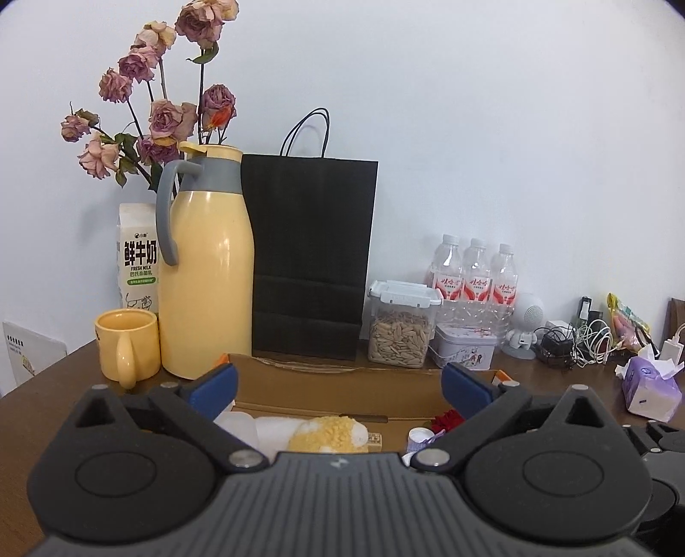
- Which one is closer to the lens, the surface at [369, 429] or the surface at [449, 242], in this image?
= surface at [369, 429]
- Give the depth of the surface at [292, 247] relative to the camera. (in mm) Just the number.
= 511
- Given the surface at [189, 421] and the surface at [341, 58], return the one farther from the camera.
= surface at [341, 58]
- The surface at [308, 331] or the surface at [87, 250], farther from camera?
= surface at [87, 250]
